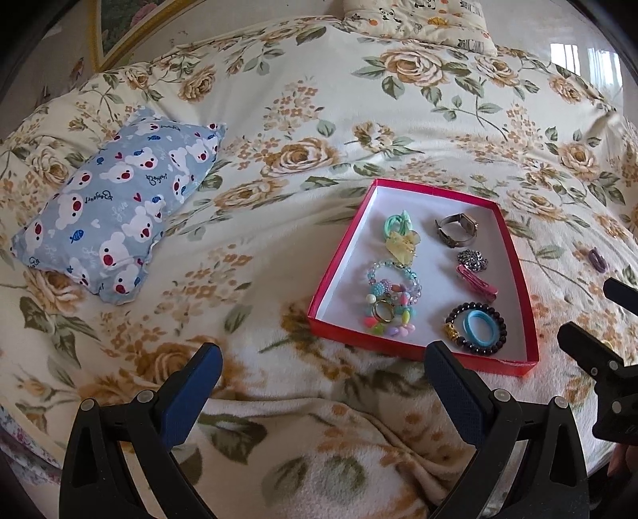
Query: Which is the closer of the two, point (415, 407) or point (366, 375)?
Result: point (415, 407)
Query: How far does point (436, 127) lie from the point of view of this shot in mm?
Result: 510 mm
Query: Camera distance of point (252, 83) in mm?
Result: 571 mm
Query: What's the z-distance of point (225, 300) from the camera in mm?
Result: 310 mm
